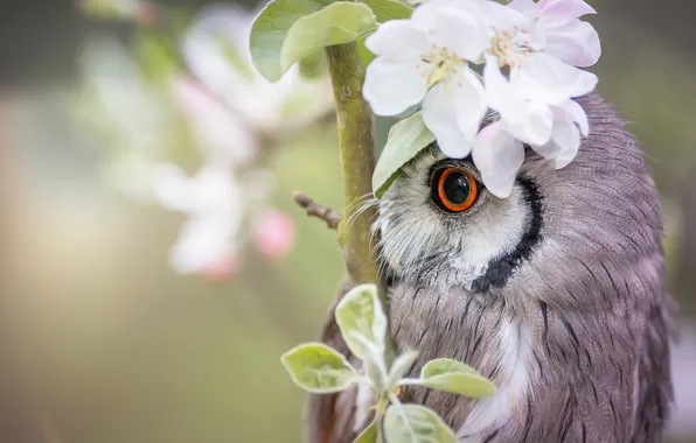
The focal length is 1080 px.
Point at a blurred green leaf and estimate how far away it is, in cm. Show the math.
Pixel: (453, 378)
Opposite edges: (405, 380), (494, 387)
Apparent size = √((494 - 405)² + (387 - 380)²) = 89 px
Actual size ≈ 2.4 cm
Depth = focal length × actual size / apparent size = 1080 × 2.4 / 89 = 29.1 cm
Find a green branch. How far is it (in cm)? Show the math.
Pixel: (356, 167)
Opposite edges: (345, 46), (389, 360)
Apparent size = √((389 - 345)² + (360 - 46)²) = 317 px
Actual size ≈ 9.3 cm
Depth = focal length × actual size / apparent size = 1080 × 9.3 / 317 = 31.7 cm
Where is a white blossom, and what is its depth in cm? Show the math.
Pixel: (521, 129)
Opposite edges: (472, 156), (579, 105)
Apparent size = √((579 - 472)² + (156 - 105)²) = 119 px
Actual size ≈ 3.2 cm
Depth = focal length × actual size / apparent size = 1080 × 3.2 / 119 = 29.0 cm
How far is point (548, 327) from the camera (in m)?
0.343
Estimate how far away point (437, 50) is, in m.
0.287
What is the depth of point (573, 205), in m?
0.328
